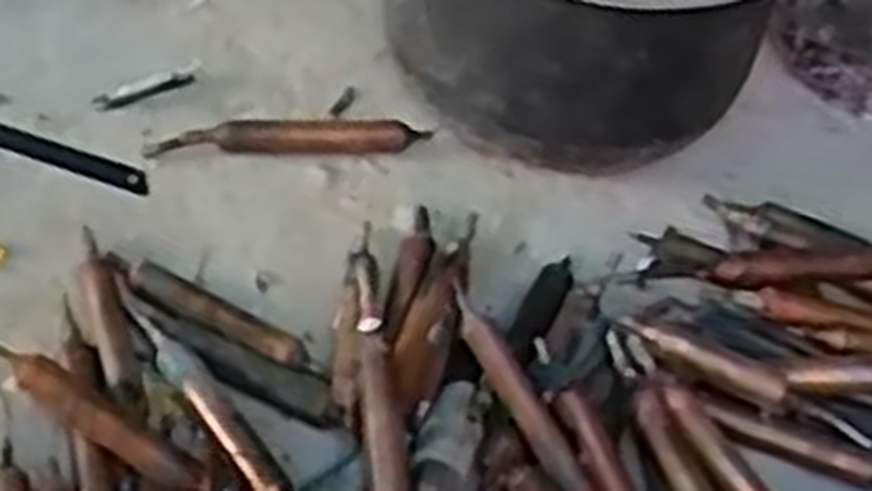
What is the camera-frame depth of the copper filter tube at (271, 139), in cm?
79.2
